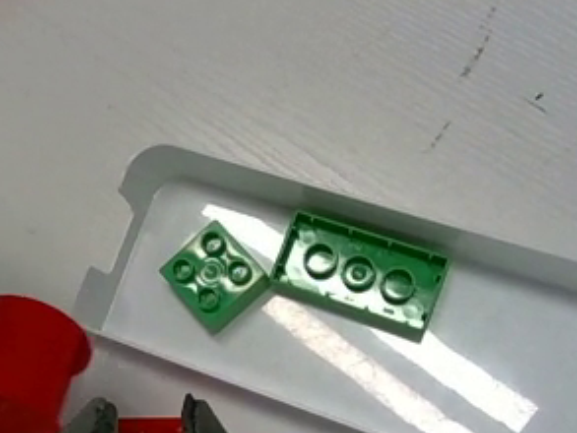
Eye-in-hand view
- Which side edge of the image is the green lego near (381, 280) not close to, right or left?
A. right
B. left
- B. left
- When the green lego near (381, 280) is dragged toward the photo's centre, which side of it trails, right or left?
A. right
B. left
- A. right
